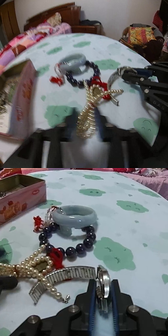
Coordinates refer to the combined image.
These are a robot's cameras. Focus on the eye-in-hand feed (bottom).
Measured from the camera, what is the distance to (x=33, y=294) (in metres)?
0.12

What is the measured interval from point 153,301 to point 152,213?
0.20 meters

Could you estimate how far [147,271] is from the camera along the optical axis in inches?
5.86

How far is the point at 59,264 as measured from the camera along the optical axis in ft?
0.51

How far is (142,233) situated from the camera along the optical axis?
0.668ft

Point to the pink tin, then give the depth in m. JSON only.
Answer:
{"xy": [4, 210], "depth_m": 0.209}

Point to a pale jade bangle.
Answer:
(74, 216)

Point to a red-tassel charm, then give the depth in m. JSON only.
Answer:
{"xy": [38, 224], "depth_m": 0.207}

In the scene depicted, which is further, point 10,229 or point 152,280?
point 10,229

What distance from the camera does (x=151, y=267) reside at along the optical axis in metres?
0.15

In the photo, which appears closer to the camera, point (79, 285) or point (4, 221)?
point (79, 285)

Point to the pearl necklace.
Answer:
(31, 268)

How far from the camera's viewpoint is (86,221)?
7.45 inches

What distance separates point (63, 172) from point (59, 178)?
0.07m

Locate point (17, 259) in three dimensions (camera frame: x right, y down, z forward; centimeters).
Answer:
(-9.2, 1.0, 16.5)

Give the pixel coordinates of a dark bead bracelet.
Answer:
(71, 249)

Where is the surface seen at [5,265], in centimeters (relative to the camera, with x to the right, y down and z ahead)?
(-9.5, 1.6, 13.9)

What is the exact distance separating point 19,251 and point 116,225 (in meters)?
0.16

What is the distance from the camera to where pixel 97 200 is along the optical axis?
28.1 centimetres

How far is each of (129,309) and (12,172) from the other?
1.10 meters

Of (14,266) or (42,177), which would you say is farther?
(42,177)

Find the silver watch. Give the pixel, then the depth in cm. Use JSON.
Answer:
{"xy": [104, 282], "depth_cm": 11.1}

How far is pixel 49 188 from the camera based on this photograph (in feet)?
1.08
